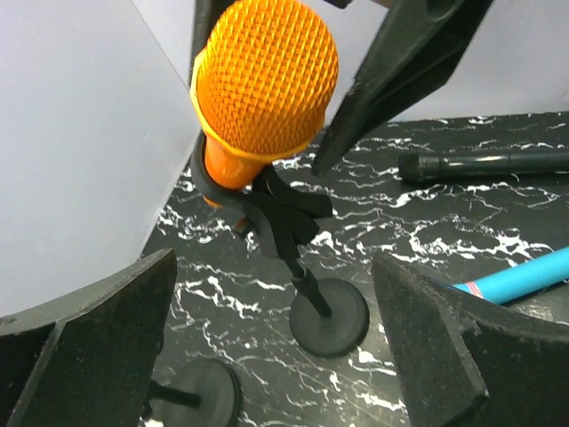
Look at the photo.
gripper close to the blue toy microphone: should it move right or left to back off? -> left
With the blue toy microphone as the goal, is the required motion of the stand @ x=329, y=319 to the left or to the right in the image? -> right
Determine whether a 2 in forward translation of the gripper moves the fingertips beyond the point level with the stand @ x=329, y=319. -> Nope.
